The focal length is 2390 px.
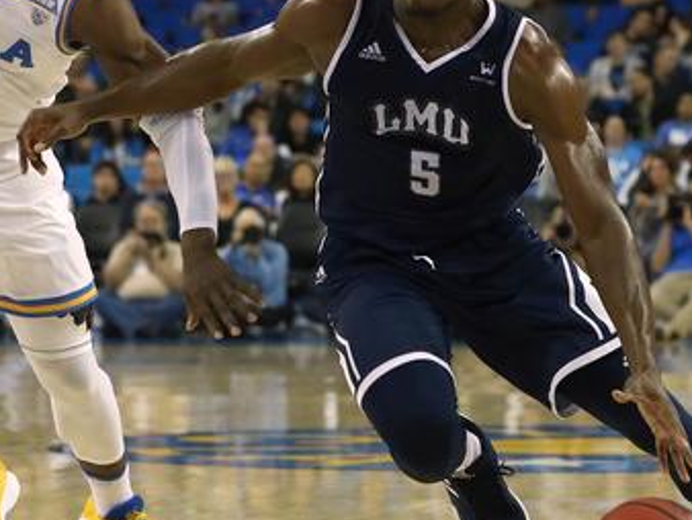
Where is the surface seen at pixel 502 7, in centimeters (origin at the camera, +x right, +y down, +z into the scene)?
(40, -65, 608)

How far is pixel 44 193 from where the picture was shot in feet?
22.0

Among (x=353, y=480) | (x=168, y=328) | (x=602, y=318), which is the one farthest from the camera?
(x=168, y=328)

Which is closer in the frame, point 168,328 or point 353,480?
point 353,480

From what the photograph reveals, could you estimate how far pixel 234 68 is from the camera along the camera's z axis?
5938 millimetres

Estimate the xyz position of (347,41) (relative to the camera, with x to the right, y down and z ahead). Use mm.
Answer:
(3, -547, 5989)

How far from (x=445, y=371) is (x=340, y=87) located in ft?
2.51

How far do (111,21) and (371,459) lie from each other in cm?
351

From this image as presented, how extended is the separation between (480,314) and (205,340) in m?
10.9

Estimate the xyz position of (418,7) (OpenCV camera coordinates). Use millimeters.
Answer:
(179, -623, 5873)

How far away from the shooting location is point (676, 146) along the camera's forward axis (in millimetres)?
16983

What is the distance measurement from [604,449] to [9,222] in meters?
3.88

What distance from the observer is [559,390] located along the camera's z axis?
6.00 metres

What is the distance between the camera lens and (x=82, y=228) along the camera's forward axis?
16.9m

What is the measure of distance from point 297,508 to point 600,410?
87.2 inches

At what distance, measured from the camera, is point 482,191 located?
6.10 m

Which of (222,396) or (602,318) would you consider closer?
(602,318)

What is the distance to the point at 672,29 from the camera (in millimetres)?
18554

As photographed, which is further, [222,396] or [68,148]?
[68,148]

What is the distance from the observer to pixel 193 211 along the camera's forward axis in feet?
19.7

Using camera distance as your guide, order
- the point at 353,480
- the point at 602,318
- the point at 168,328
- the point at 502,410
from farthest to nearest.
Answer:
the point at 168,328, the point at 502,410, the point at 353,480, the point at 602,318

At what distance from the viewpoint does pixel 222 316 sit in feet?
18.4

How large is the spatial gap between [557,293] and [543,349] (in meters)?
0.16
